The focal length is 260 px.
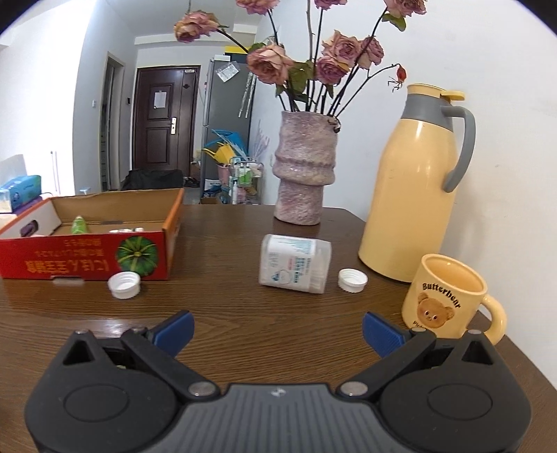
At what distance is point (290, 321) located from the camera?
0.281 m

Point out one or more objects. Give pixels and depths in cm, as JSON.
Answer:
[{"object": "wooden table", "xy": [243, 313], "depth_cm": 28.4}, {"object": "white plastic bottle", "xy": [295, 262], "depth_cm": 31.0}, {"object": "yellow bear mug", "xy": [444, 296], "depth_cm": 23.6}, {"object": "yellow thermos jug", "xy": [416, 188], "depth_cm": 32.7}, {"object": "red cardboard box", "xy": [83, 260], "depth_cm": 26.9}, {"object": "white cap", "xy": [352, 279], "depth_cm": 34.5}]

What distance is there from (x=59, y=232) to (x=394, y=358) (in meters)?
0.608

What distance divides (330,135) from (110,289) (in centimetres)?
46.7

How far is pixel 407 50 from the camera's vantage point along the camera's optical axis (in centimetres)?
46.5

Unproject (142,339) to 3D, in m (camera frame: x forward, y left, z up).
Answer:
(0.076, 0.047, -0.030)

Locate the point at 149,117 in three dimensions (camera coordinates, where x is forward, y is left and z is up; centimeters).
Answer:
(374.3, 231.7, 238.9)

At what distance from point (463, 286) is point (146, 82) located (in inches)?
199.70

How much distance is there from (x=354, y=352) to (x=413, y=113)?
0.340m

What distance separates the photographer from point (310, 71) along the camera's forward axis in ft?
1.340

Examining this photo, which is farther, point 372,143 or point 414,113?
point 372,143

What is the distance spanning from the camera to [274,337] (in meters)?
0.255

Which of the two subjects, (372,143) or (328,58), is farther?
(372,143)

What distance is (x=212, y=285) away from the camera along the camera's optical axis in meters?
0.326

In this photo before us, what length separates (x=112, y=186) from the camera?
10.905 feet

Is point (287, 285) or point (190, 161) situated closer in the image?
point (287, 285)

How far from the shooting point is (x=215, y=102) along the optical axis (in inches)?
101.05

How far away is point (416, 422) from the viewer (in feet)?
0.132
